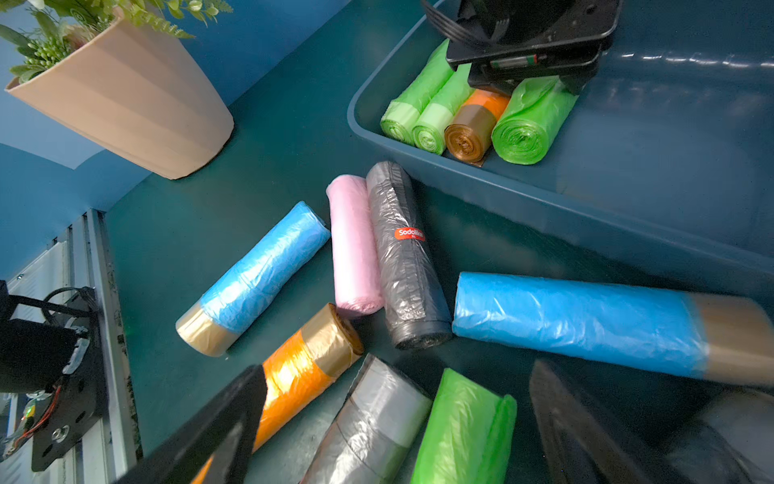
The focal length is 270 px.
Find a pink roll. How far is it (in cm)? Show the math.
Location: (356, 261)
Endpoints: (341, 175), (362, 315)
Size in pixels = √((362 - 341)² + (315 - 175)²) = 142 px
Physical size ≈ 13.3 cm
Distance = focal length · physical size / size in pixels = 270 · 13.3 / 142 = 25.3 cm
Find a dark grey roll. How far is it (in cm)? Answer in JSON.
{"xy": [415, 301], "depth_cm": 18.7}
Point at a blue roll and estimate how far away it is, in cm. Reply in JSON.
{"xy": [633, 326], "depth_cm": 14.7}
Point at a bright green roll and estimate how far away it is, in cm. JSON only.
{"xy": [469, 434], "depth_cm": 14.8}
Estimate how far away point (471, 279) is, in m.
0.187
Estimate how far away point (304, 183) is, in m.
0.361
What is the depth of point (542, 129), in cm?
21.9
